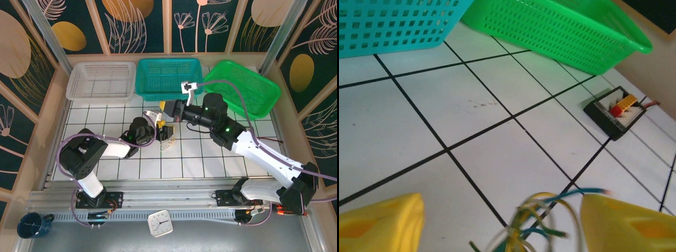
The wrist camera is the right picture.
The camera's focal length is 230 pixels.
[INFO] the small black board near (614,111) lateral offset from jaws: 7.0 in right.
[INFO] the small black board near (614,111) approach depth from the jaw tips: 10.4 in.
